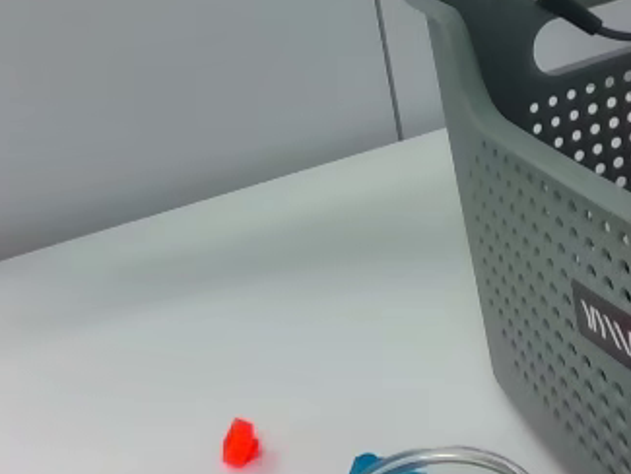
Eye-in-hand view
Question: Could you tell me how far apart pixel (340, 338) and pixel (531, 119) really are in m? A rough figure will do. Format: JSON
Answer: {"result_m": 0.16}

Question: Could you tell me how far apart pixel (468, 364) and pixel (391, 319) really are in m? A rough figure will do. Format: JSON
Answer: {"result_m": 0.07}

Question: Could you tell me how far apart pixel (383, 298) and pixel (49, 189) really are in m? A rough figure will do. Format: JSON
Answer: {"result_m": 0.29}

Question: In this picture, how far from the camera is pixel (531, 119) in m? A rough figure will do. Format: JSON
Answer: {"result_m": 0.55}

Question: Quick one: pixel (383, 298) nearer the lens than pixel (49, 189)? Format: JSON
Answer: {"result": true}

